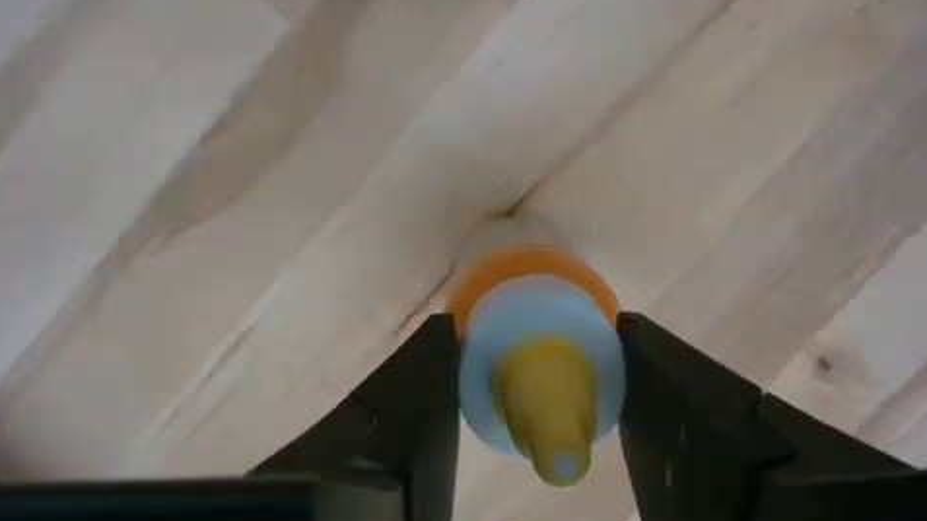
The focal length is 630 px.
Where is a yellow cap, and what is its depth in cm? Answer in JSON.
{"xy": [545, 372], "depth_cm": 9.0}
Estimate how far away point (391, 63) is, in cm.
18.4
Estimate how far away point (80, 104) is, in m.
0.187
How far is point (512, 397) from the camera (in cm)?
9.0
